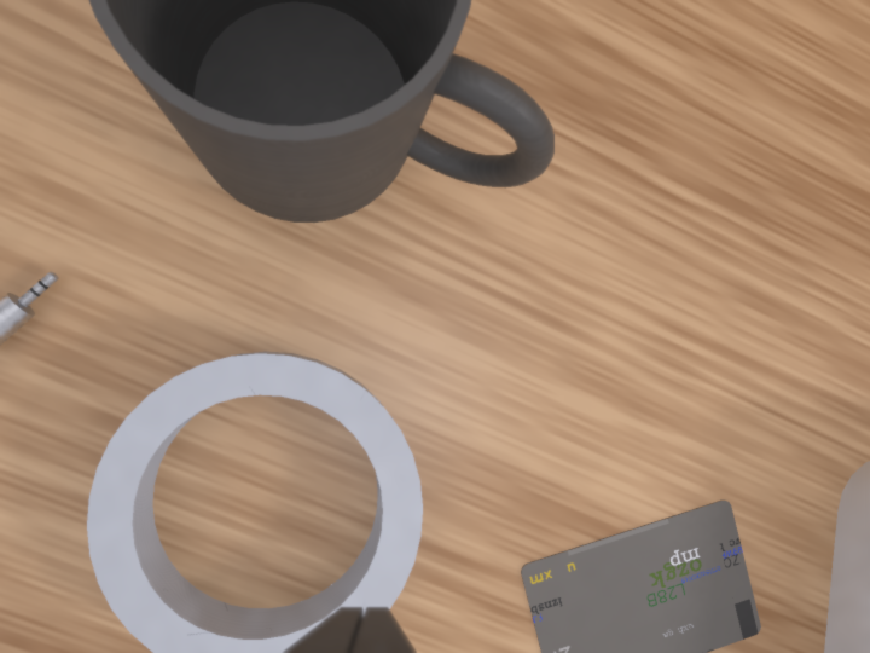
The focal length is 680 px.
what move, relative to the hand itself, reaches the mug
The mug is 2.8 centimeters left, 11.3 centimeters up and 14.7 centimeters forward.

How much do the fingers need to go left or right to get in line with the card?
Something like 9.1 centimeters right.

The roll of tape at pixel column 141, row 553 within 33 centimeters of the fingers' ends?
Yes.

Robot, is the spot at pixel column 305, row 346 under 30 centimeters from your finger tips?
Yes.

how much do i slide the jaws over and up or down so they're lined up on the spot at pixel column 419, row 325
That's 0.6 centimeters right and 2.9 centimeters up.

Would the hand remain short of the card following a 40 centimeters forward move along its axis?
No.

